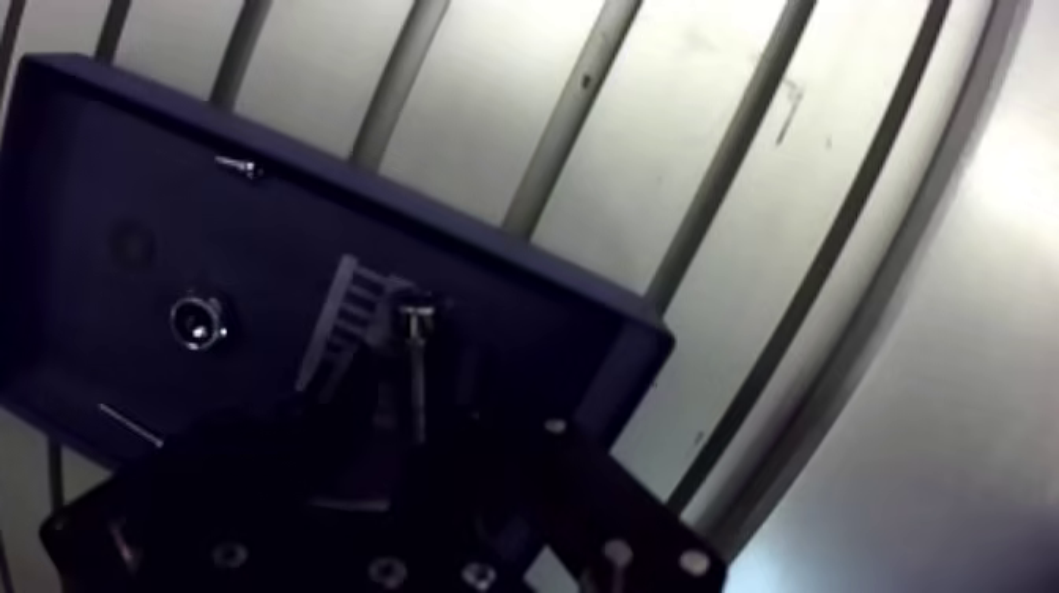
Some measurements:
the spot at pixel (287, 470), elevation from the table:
3 inches
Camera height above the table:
7 inches
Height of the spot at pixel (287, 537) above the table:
4 inches
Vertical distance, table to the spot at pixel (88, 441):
1 inch
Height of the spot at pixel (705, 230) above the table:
0 inches
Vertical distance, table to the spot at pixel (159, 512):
4 inches
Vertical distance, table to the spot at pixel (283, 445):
3 inches
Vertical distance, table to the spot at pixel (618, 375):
1 inch
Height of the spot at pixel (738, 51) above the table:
0 inches
